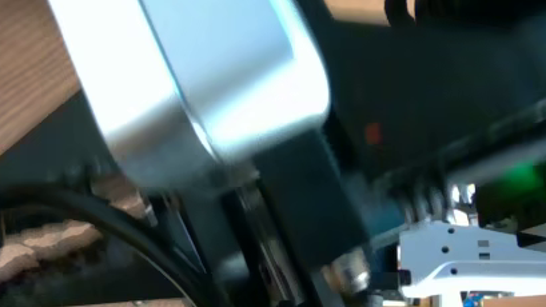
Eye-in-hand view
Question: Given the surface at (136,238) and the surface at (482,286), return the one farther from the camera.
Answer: the surface at (482,286)

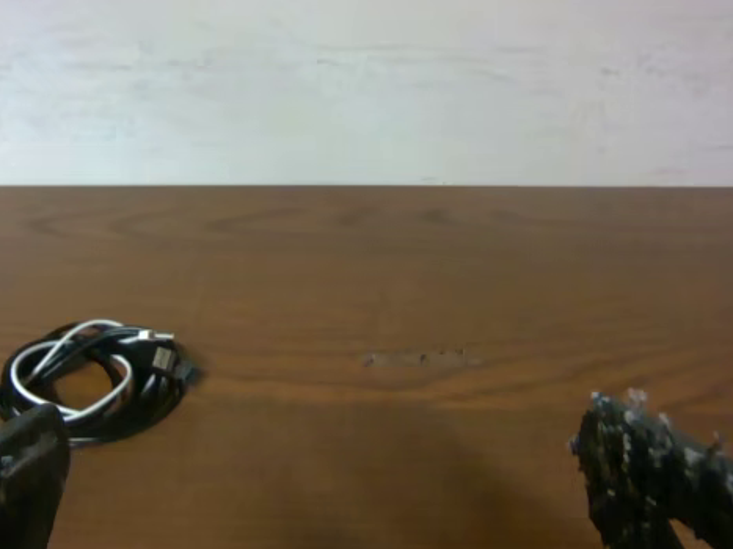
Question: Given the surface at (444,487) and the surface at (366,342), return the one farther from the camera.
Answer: the surface at (366,342)

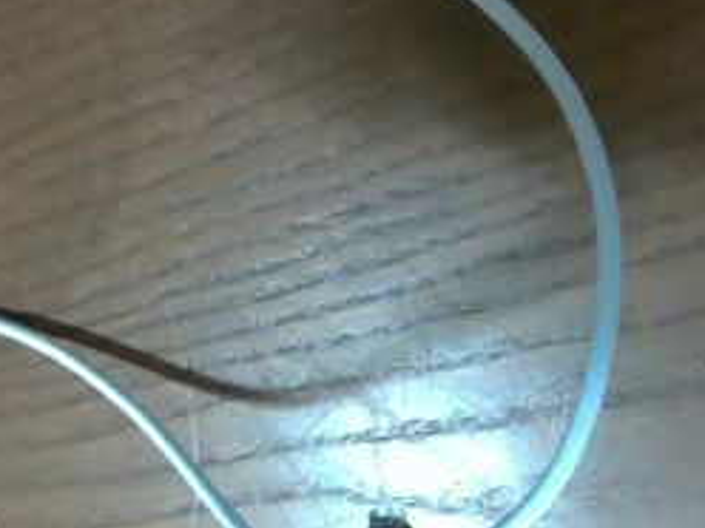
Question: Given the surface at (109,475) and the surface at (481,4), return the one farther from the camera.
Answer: the surface at (109,475)

